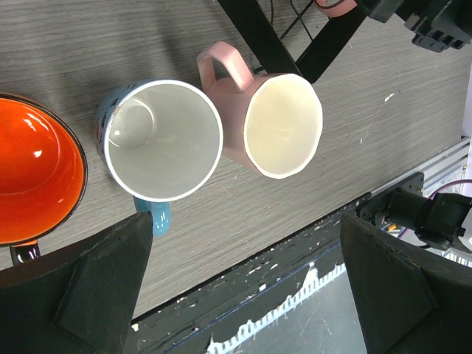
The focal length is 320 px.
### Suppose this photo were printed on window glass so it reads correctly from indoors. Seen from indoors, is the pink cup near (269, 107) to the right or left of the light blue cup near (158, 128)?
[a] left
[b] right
b

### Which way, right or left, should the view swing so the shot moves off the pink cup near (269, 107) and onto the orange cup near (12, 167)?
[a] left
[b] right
a

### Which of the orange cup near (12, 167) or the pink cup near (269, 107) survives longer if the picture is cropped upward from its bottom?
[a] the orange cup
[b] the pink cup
b

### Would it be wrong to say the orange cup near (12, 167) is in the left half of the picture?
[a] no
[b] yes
a

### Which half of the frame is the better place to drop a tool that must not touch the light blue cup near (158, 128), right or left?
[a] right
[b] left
a

